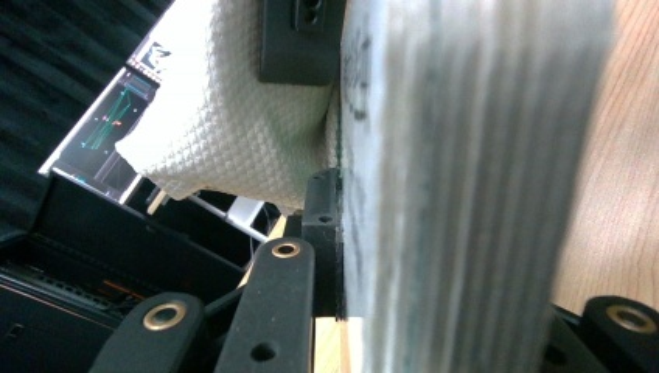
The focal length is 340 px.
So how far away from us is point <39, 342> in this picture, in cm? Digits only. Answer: 127.9
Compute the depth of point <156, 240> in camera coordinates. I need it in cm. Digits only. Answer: 156.3
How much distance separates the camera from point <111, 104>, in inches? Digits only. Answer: 65.9
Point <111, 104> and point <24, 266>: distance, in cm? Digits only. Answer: 86.7
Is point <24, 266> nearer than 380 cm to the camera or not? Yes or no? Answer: yes
